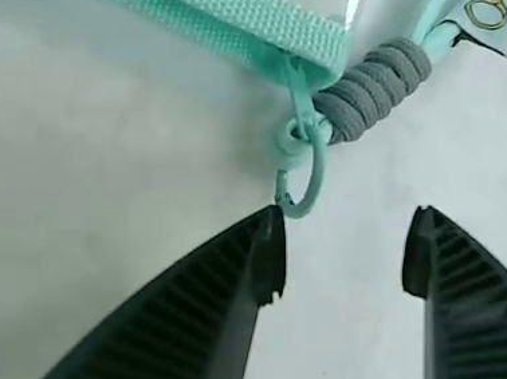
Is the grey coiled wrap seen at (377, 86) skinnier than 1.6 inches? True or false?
True
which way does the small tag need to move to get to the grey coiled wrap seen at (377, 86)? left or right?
Left
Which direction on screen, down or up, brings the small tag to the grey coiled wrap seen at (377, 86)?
Down
